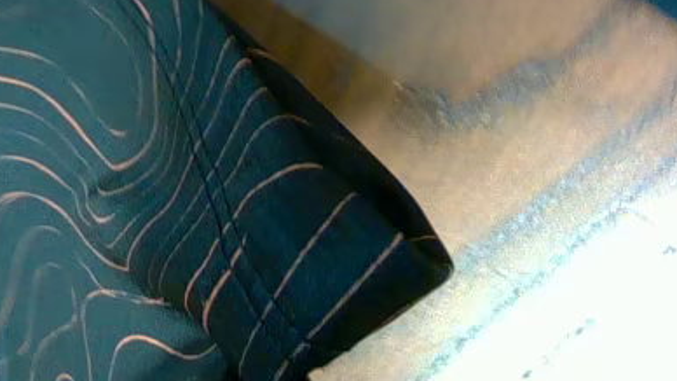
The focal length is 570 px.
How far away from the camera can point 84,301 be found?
0.215 meters

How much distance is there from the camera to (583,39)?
15.6 cm

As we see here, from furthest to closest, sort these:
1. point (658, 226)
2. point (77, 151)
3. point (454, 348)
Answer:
point (77, 151), point (454, 348), point (658, 226)

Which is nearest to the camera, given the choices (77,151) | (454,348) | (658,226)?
(658,226)

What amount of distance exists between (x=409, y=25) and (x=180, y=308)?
0.387 feet

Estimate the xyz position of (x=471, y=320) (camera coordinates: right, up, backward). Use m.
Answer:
(0.039, -0.039, -0.178)

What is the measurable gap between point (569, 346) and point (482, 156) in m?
0.060

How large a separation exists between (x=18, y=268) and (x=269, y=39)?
0.482 feet

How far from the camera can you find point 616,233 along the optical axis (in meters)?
0.163

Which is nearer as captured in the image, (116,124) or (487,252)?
(487,252)

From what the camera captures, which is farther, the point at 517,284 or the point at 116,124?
the point at 116,124

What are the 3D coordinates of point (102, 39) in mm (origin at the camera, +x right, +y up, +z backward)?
(-84, 54, -191)

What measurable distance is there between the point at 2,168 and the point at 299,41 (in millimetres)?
137

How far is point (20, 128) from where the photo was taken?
0.209 metres

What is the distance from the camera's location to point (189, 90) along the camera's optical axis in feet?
0.576

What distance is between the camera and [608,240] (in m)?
0.164

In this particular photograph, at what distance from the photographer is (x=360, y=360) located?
190 millimetres

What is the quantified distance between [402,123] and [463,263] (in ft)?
0.149

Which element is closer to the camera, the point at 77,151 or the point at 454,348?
the point at 454,348

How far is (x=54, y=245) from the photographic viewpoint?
0.708ft

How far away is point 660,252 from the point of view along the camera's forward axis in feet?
0.528

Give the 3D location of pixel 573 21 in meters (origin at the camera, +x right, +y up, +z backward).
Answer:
(0.060, 0.044, -0.156)

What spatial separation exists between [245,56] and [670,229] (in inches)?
4.87
